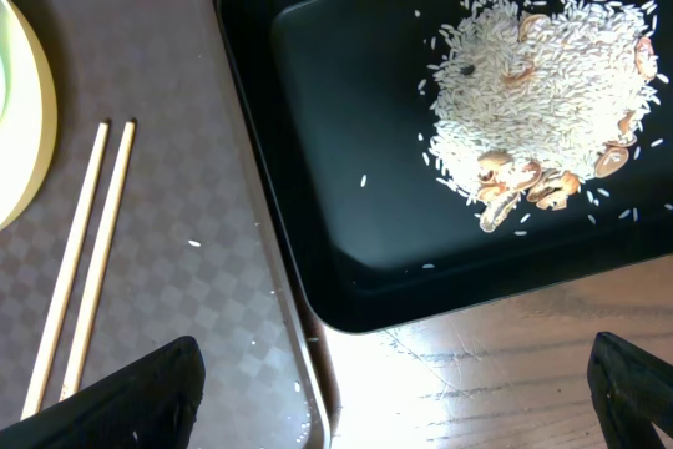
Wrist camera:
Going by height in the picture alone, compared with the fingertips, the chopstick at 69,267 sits higher.
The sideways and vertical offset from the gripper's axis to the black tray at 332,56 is 1.3 inches to the left and 2.4 inches up.
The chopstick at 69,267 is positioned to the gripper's left.
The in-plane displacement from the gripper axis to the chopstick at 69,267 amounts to 7.8 inches to the left and 2.3 inches down.
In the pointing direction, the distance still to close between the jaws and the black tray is 6.7 inches.
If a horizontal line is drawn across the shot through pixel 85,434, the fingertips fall above it.
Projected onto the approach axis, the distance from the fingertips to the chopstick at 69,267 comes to 5.6 inches.
